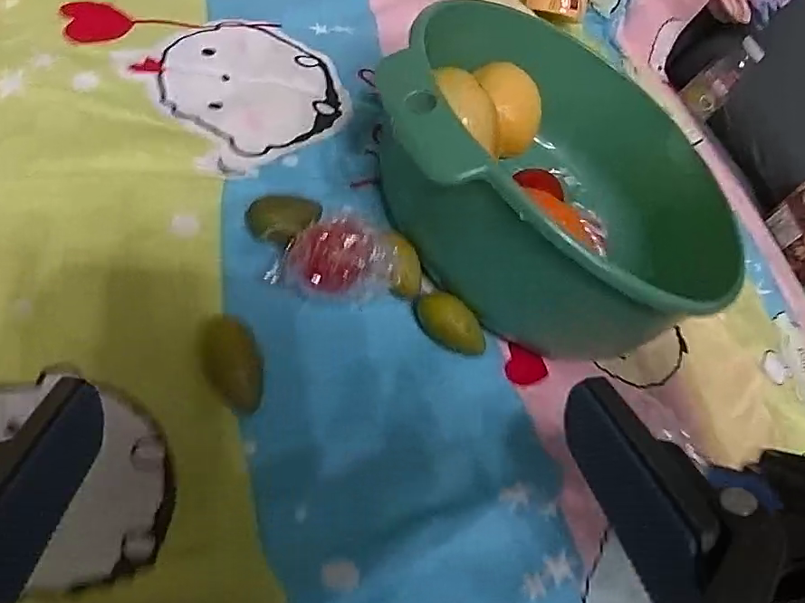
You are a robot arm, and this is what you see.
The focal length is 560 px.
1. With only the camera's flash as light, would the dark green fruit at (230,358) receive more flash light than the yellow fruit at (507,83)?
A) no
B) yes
B) yes
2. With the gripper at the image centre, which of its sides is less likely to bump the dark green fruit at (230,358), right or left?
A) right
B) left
A) right
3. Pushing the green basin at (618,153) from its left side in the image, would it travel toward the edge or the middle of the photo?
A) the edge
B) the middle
A) the edge
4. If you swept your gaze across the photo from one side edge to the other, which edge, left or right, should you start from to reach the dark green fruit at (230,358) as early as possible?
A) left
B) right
A) left
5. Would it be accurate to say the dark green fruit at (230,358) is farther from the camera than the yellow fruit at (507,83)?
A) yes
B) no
B) no
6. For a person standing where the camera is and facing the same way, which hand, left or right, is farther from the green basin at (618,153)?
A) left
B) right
A) left
